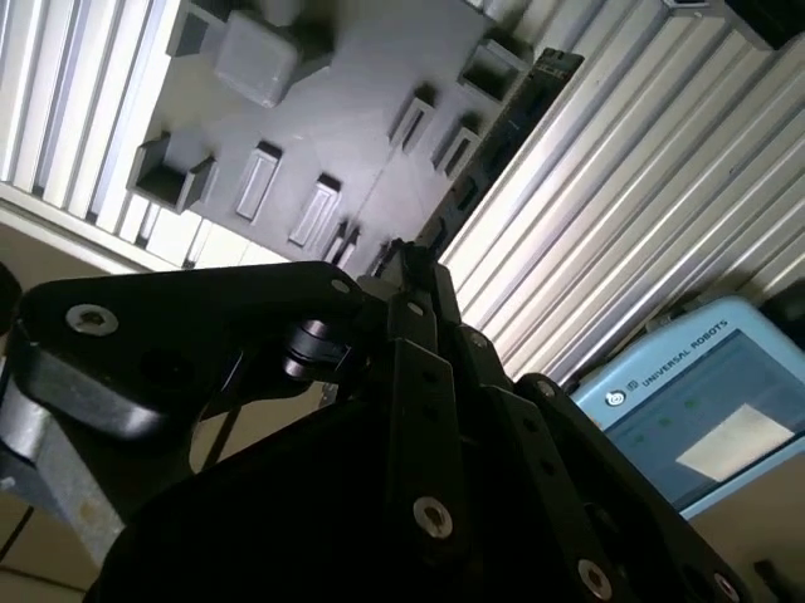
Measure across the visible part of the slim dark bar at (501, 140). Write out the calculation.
True size ≈ 7.0 cm
Edges: (426, 245), (565, 52)
Size in the image = √((565 - 426)² + (245 - 52)²) = 238 px
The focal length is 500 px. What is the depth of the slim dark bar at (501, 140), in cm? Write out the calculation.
Depth = focal length · true size / size in the image = 500 · 7.0 / 238 = 14.7 cm
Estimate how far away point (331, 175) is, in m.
0.36
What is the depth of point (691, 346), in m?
0.39
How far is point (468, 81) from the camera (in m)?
0.30
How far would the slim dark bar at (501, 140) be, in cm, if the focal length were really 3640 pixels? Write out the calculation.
Depth = focal length · true size / size in the image = 3640 · 7.0 / 238 = 107.1 cm
